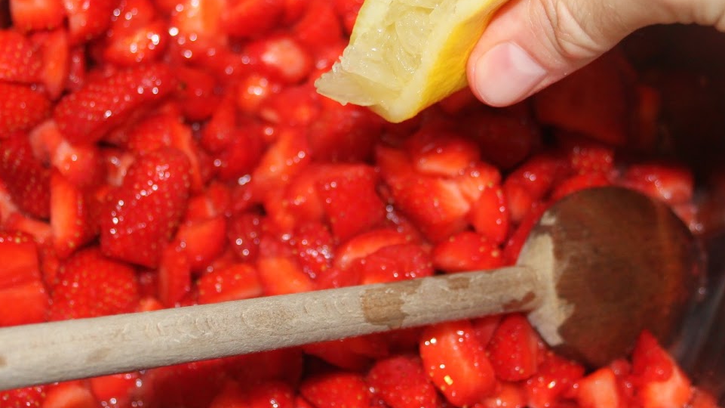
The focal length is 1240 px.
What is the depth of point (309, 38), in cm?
36.4
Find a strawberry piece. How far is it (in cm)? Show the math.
Position in the image: (110, 101)
Edges: (58, 128), (169, 71)
Size in pixels = sqrt((169 - 58)**2 + (128 - 71)**2) = 125 px
Actual size ~ 3.3 cm
Depth = focal length * actual size / size in pixels = 1240 * 3.3 / 125 = 32.7 cm
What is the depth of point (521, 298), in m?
0.302
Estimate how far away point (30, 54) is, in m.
0.336
